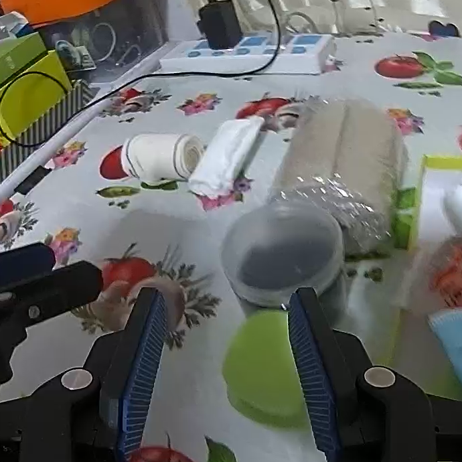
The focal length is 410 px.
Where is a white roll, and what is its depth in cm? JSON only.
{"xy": [157, 159], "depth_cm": 37.0}
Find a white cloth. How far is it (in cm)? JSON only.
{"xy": [227, 153], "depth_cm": 37.4}
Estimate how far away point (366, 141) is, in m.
0.275
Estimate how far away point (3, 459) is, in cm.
6.4
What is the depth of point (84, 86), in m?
0.630
